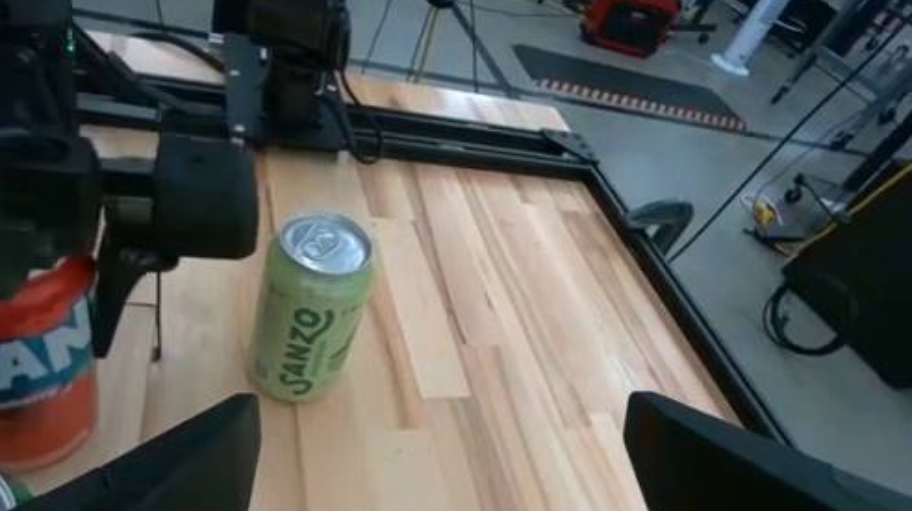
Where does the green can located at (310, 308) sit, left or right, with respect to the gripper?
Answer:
Left.
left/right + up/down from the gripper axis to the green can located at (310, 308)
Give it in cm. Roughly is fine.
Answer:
Left: 6 centimeters / down: 6 centimeters.
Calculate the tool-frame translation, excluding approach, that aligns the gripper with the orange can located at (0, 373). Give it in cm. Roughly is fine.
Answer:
Left: 16 centimeters / down: 4 centimeters.
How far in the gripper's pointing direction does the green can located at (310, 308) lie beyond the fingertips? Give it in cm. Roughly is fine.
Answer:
22 centimeters.
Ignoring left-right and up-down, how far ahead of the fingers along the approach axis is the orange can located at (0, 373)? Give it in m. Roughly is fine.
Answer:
0.11 meters.
